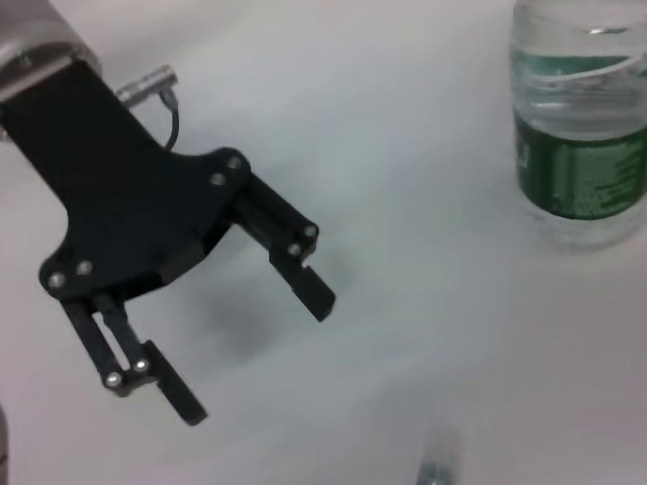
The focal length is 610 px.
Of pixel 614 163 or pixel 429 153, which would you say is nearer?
pixel 614 163

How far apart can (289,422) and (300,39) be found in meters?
0.28

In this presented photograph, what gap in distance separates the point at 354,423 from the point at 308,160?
17.0 cm

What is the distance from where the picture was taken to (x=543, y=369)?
270 mm

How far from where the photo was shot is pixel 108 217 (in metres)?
0.21

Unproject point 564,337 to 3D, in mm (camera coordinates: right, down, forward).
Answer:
(105, 42, 276)

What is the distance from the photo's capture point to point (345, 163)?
0.37 m

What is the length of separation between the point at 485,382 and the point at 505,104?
0.17 metres

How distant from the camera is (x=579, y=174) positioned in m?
0.25

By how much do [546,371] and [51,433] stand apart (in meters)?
0.25

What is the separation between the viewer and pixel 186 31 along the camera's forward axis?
493 mm

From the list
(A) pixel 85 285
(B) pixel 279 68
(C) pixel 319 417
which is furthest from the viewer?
(B) pixel 279 68

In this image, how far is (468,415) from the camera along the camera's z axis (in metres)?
0.27

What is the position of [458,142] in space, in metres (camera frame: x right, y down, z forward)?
(0.074, -0.059, 0.355)

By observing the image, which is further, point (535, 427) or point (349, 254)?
point (349, 254)

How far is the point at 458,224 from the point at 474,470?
0.411 feet

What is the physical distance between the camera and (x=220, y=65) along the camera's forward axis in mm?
457

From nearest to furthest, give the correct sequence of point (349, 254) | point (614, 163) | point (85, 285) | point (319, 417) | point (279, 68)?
1. point (85, 285)
2. point (614, 163)
3. point (319, 417)
4. point (349, 254)
5. point (279, 68)

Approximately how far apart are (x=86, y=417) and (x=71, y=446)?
0.01 meters

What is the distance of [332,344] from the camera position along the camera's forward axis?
30.5 cm

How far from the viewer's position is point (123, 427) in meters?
0.31

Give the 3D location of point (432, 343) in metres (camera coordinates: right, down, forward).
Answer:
(0.048, 0.047, 0.291)

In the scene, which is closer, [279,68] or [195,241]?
[195,241]
